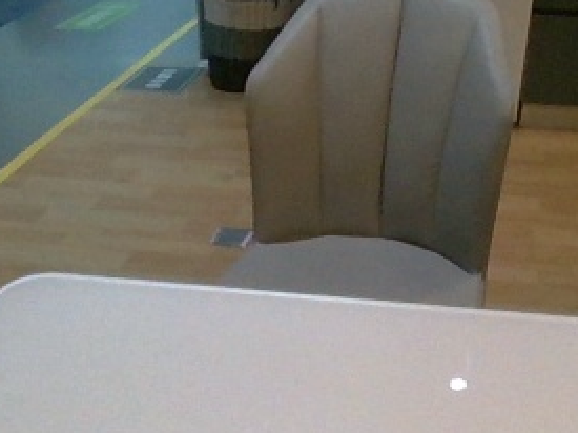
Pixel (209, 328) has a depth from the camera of 83 centimeters.
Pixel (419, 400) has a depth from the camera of 71 centimeters.
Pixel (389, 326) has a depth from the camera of 82 centimeters.
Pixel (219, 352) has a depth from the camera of 79 centimeters.
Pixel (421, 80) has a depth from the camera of 146 centimeters.
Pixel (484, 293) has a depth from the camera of 146 centimeters.
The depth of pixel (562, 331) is 81 centimeters.
